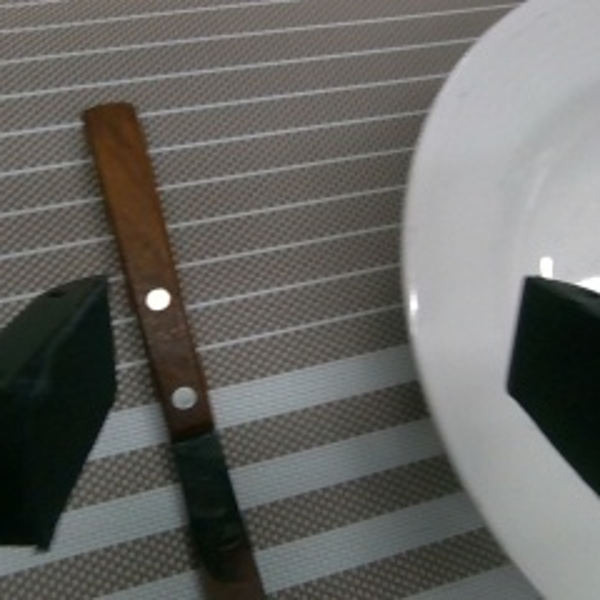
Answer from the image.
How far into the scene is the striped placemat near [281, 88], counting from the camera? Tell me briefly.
The depth is 184 mm.
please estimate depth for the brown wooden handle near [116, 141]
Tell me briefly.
The depth is 160 mm.
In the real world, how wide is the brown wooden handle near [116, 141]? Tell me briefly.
About 14 mm across.
